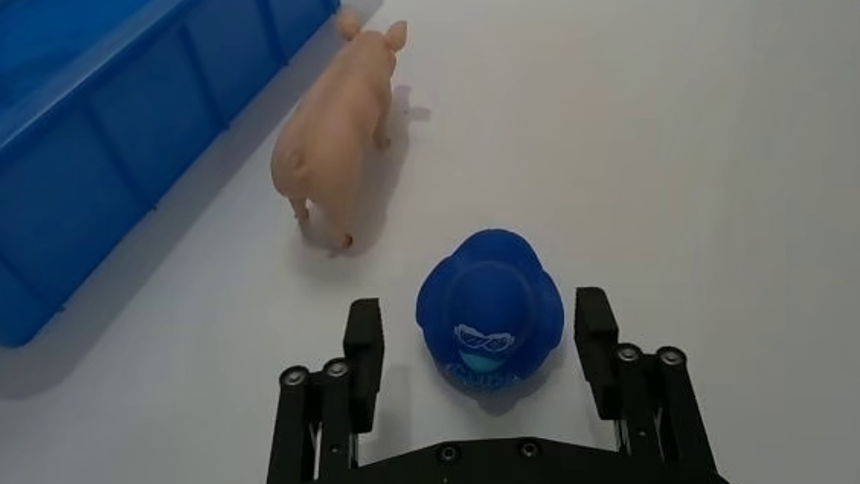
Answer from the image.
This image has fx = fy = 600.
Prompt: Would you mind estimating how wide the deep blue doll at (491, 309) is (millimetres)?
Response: I'd put it at 43 millimetres.

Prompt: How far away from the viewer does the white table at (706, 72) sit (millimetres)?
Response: Its depth is about 299 millimetres.

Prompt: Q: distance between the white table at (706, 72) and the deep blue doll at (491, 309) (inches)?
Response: Estimated: 7.8 inches.

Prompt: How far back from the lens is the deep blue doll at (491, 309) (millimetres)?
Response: It's 162 millimetres away.

